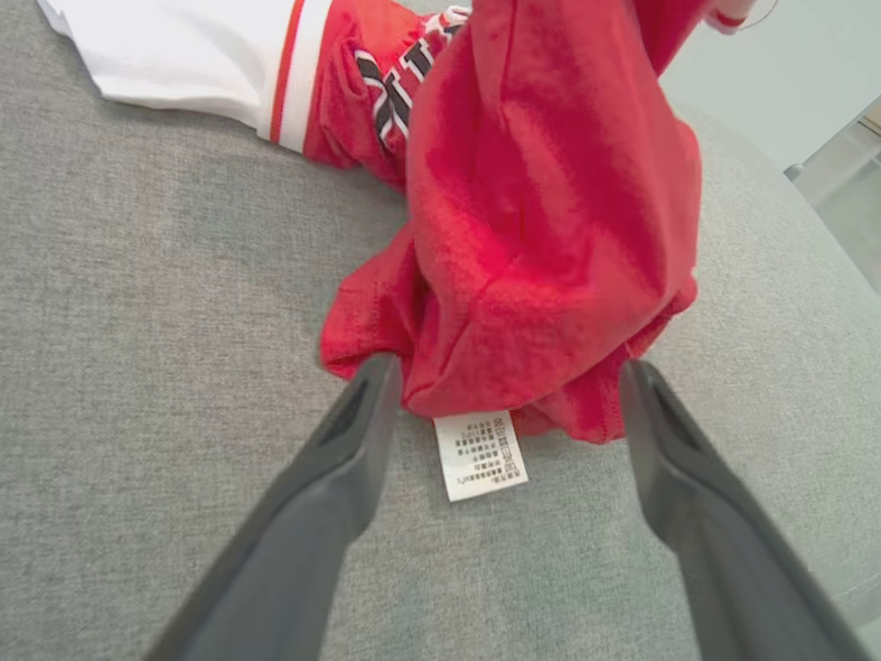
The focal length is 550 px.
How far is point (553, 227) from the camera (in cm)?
11.9
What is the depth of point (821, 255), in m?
0.510
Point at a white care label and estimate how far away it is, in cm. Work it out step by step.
Location: (483, 453)
Endpoints: (440, 462), (518, 444)
Size in the image = sqrt((518 - 440)**2 + (462 - 444)**2) = 80 px
Physical size ~ 2.6 cm
Distance from the camera = focal length * physical size / size in the image = 550 * 2.6 / 80 = 17.9 cm
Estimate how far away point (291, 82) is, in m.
0.191
